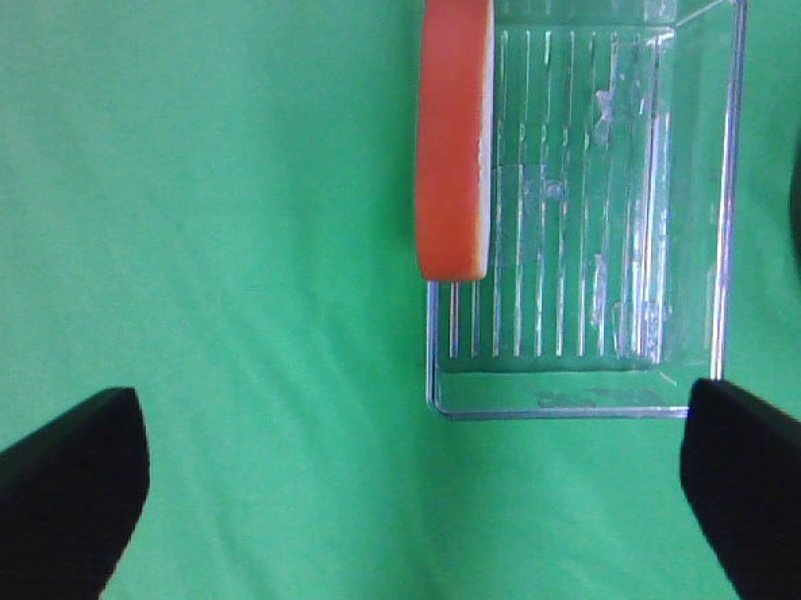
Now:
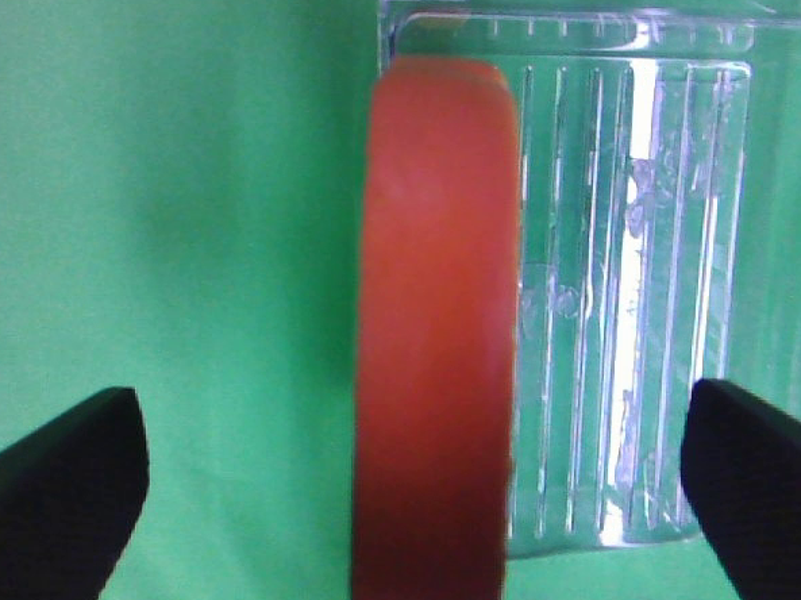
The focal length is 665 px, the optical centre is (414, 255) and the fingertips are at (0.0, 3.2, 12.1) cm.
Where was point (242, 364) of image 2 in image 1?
[342, 222]
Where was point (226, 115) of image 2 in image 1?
[337, 57]
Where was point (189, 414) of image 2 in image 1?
[308, 255]
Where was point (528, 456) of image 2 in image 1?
[529, 299]
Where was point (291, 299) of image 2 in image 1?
[373, 181]
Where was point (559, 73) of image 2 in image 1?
[548, 35]
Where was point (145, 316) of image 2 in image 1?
[283, 188]
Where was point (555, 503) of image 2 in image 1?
[549, 335]
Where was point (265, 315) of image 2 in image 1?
[357, 190]
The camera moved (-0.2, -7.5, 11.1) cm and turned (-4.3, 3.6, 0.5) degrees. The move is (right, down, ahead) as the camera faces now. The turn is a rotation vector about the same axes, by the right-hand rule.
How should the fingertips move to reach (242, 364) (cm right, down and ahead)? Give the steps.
Match in image 1: (342, 222)
Lens distortion: small
With the camera's turn undone = (342, 222) rotated by (4.3, -3.6, -0.5) degrees = (298, 172)
Disparity in y = 172 − 364 = -192 px
Pixels from centre = 172 − 255 = -83 px
Depth = (focal length × move down − pixels from centre × move ahead) / disparity = (665 × (-7.5) − (-83) × 11.1) / (-192) = (-4987.5 − (-921.3)) / (-192) = -4066.2 / (-192) = 21.2 cm
Right of the camera = (x − centre x) × depth / focal length = (242 − 414) × 21.2 / 665 = -5.5 cm
Down from the camera = (y − centre y) × depth / focal length = (364 − 255) × 21.2 / 665 = 3.5 cm
Offset = (right, down, depth) − fingertips = (-5.5, 3.5, 21.2) − (0.0, 3.2, 12.1) = (-5.5, 0.3, 9.1) cm
Is that point where the fingertips would close? no
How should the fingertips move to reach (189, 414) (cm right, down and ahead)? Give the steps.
Match in image 1: (308, 255)
Lens distortion: small
With the camera's turn undone = (308, 255) rotated by (4.3, -3.6, -0.5) degrees = (264, 206)
Disparity in y = 206 − 414 = -208 px
Pixels from centre = 206 − 255 = -49 px
Depth = (focal length × move down − pixels from centre × move ahead) / disparity = (665 × (-7.5) − (-49) × 11.1) / (-208) = (-4987.5 − (-543.9)) / (-208) = -4443.6 / (-208) = 21.4 cm
Right of the camera = (x − centre x) × depth / focal length = (189 − 414) × 21.4 / 665 = -7.2 cm
Down from the camera = (y − centre y) × depth / focal length = (414 − 255) × 21.4 / 665 = 5.1 cm
Offset = (right, down, depth) − fingertips = (-7.2, 5.1, 21.4) − (0.0, 3.2, 12.1) = (-7.2, 1.9, 9.3) cm
Is that point where the fingertips would close? no
